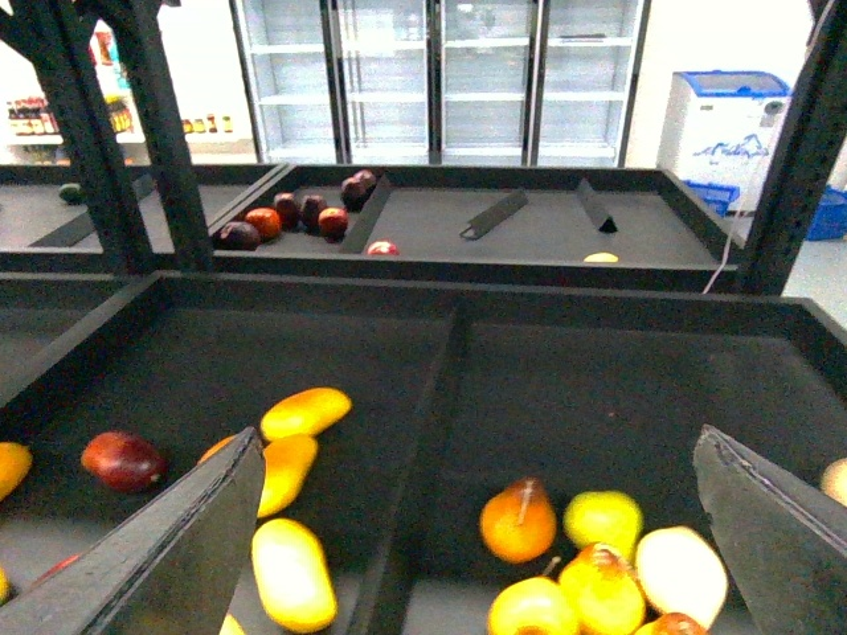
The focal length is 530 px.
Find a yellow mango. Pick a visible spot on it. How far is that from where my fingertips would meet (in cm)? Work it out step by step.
Where the fingertips would meet: pixel (465, 442), depth ≈ 10.0 cm
Yellow mango: pixel (310, 410), depth ≈ 71.4 cm
Ahead = object depth − fingertip depth = 71.4 − 10.0 = 61.4 cm
Right of the fingertips ≈ -16.2 cm
Down from the fingertips ≈ 9.5 cm
Total distance = √(ahead² + right² + down²) = √(61.4² + (-16.2)² + 9.5²) = 64.2 cm
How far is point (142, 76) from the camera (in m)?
0.867
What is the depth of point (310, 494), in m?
0.636
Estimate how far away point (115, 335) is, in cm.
89.5
